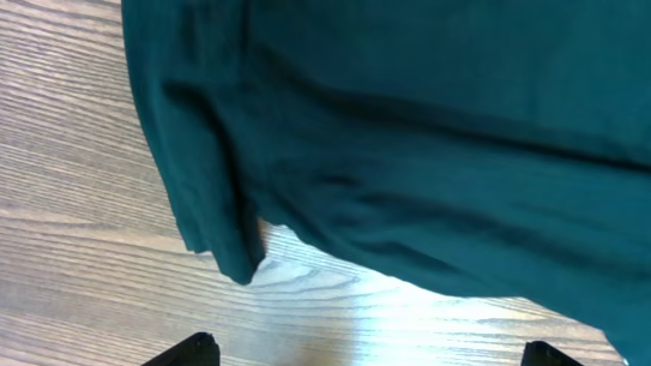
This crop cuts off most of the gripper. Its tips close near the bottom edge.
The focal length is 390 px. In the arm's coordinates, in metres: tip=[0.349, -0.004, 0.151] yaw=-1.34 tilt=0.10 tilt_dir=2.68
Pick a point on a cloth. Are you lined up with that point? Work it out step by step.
Cloth: pixel (494, 144)
Where the gripper would land: (387, 138)
Offset right in the picture ≈ 0.062 m
Offset up in the picture ≈ -0.001 m
Picture right, in the arm's axes = (cos(yaw), sin(yaw)) = (cos(-1.34), sin(-1.34)) = (0.229, -0.973)
Picture up, in the arm's axes = (-sin(yaw), cos(yaw)) = (0.973, 0.229)
Move = offset right × picture right + offset up × picture up = 0.062 × (0.229, -0.973) + (-0.001) × (0.973, 0.229) = (0.013, -0.061) m
Target = tip + move = (0.349, -0.004) + (0.013, -0.061) = (0.362, -0.065) m
Length of the move = √(0.013² + (-0.061)²) = 0.062 m
Lined up (within 0.02 m)? 0.062 ≥ 0.02, so no
